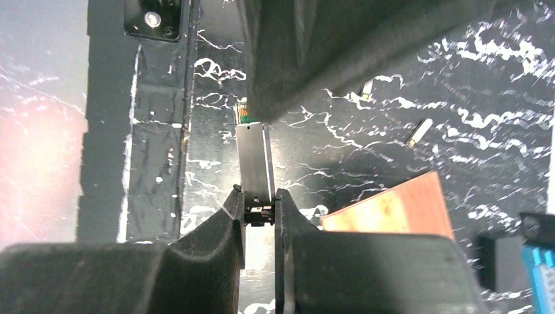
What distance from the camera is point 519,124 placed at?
1.781 feet

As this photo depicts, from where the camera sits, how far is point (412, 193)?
46.9 cm

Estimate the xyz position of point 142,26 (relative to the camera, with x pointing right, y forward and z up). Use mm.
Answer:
(-180, 374, 177)

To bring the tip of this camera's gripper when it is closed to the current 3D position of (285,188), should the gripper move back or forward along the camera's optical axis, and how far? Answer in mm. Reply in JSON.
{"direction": "forward", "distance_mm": 278}

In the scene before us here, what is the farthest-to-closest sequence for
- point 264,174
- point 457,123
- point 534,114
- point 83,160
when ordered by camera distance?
point 534,114 > point 457,123 > point 83,160 > point 264,174

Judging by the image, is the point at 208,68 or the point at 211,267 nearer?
the point at 211,267

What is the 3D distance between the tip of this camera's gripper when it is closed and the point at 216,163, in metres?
0.26

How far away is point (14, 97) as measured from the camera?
340 millimetres

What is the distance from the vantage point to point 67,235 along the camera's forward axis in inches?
14.00

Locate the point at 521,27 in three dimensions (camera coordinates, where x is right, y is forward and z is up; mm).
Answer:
(467, 540, 255)

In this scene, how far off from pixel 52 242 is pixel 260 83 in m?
0.39

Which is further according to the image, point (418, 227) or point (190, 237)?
point (418, 227)

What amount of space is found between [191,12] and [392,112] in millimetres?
344

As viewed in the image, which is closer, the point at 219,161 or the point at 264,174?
the point at 264,174

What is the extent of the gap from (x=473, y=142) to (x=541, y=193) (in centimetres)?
19.9

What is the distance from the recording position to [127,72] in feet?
1.22

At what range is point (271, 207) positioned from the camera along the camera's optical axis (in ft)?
0.40

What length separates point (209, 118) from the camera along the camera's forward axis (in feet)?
1.30

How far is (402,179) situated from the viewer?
47.8cm

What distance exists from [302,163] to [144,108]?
0.23 meters

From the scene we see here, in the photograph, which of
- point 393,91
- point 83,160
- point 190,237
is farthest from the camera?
point 393,91

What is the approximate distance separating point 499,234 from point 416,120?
272 mm

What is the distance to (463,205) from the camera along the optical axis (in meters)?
0.51

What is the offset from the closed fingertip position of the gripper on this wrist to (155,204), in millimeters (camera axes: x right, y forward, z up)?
(-158, 234, -43)

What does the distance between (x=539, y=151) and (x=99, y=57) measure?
0.78 metres

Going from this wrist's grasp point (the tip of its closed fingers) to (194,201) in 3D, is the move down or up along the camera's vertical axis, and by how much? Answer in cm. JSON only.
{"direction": "down", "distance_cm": 4.1}

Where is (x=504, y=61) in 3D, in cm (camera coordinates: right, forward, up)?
(42.9, 53.1, 18.7)
